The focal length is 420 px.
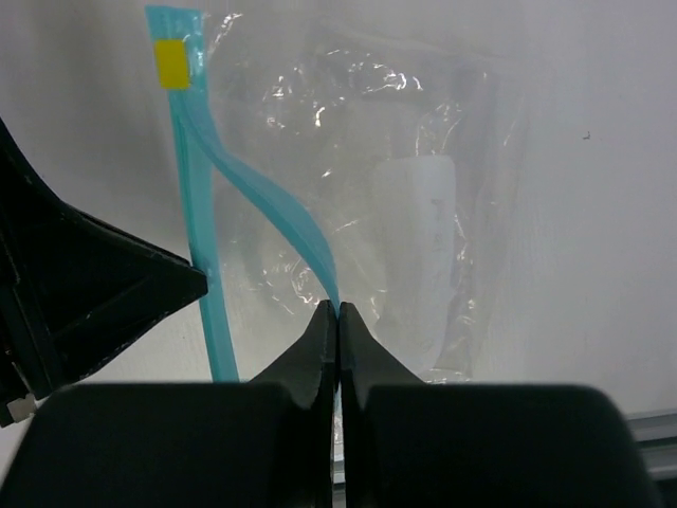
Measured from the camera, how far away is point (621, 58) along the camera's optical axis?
239mm

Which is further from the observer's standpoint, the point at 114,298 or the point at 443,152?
the point at 443,152

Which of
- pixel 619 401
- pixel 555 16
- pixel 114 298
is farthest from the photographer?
pixel 619 401

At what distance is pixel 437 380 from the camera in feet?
0.90

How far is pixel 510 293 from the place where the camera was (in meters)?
0.26

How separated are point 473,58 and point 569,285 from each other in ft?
0.50

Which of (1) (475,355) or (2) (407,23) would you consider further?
(1) (475,355)

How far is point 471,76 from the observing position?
241 mm

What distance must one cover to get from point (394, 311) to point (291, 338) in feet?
0.22

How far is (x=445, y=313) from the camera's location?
0.871 feet

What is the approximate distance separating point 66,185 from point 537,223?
0.29 metres

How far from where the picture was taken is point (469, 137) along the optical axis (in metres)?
0.25

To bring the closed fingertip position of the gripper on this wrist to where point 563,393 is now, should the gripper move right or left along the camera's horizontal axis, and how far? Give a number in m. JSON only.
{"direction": "right", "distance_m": 0.020}

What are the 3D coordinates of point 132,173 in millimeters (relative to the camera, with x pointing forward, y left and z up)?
(250, 128, 52)

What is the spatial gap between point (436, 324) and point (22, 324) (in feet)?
0.70

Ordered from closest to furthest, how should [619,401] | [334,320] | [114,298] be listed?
[334,320] < [114,298] < [619,401]

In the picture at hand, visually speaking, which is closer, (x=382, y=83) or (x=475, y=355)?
(x=382, y=83)

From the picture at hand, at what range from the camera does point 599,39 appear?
23.7 cm

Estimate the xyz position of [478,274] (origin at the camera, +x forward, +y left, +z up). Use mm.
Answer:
(261, -86, -10)

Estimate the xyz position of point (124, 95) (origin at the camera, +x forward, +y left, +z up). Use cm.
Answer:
(24.3, 12.9, 9.6)

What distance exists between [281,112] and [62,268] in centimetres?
14.7

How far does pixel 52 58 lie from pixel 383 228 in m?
0.22

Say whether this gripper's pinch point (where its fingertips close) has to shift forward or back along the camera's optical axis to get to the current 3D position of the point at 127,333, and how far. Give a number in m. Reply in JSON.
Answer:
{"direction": "forward", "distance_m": 0.027}

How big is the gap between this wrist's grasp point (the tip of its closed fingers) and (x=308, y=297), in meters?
0.12

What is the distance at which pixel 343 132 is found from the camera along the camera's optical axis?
0.808 ft

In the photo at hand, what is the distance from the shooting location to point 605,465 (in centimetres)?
3.0

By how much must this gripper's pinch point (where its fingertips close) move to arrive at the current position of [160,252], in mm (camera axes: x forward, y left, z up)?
(48, 85, 22)
